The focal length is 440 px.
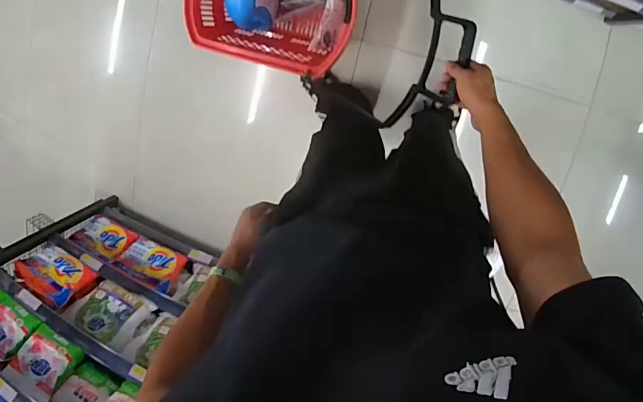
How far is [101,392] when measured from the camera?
105.9 cm

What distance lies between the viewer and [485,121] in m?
0.567

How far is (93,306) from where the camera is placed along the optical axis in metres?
1.342

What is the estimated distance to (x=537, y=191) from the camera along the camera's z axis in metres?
0.455

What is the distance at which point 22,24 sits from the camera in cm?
180.6

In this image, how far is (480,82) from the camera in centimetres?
58.9

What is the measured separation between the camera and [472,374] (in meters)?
0.239

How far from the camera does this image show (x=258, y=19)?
1.236 metres

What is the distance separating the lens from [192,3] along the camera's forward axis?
109.1cm
